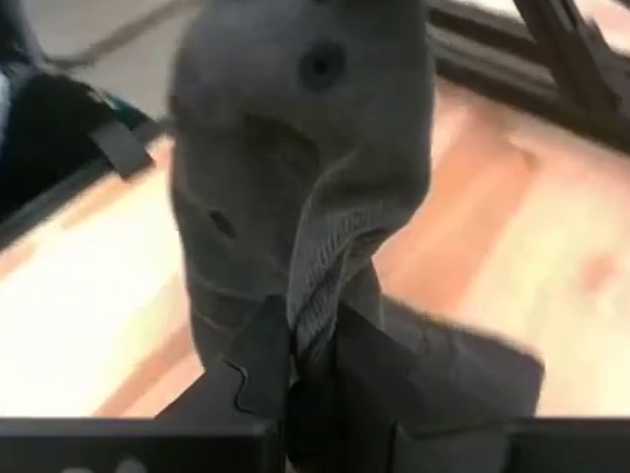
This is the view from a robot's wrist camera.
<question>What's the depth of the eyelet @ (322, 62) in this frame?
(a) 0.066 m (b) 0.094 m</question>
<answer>b</answer>
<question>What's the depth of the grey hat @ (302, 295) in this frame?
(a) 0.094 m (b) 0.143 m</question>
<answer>a</answer>
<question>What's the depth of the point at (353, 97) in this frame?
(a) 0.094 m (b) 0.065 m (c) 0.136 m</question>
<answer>a</answer>
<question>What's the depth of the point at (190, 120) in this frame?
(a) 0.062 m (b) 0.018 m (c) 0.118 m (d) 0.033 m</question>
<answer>c</answer>
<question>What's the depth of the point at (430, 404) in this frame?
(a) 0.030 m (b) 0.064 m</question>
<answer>b</answer>
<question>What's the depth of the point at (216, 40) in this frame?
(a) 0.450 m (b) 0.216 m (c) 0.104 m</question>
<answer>c</answer>
